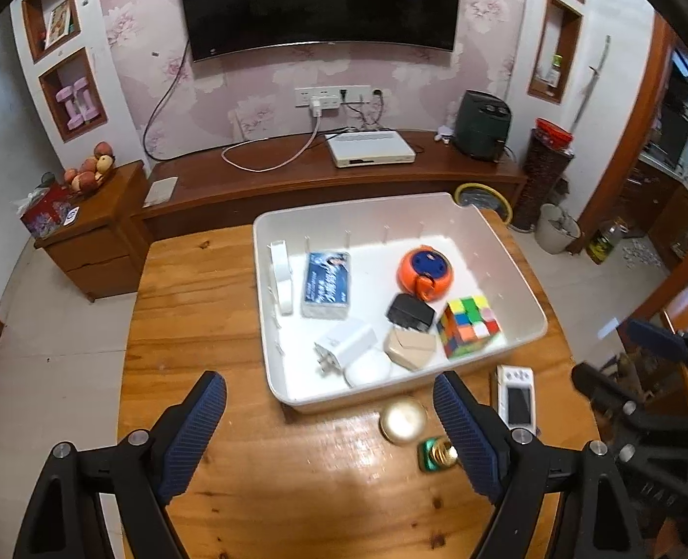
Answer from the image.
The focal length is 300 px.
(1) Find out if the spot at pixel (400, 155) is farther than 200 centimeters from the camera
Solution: No
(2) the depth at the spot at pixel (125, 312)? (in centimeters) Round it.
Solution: Approximately 108 centimeters.
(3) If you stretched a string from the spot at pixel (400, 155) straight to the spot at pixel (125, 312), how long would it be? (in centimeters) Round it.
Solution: Looks like 134 centimeters.
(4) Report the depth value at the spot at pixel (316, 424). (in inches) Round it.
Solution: Somewhere near 12 inches.
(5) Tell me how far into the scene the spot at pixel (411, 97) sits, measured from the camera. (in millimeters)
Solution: 1187 millimeters, roughly.
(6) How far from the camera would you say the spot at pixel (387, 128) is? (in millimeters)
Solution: Maybe 1309 millimeters.
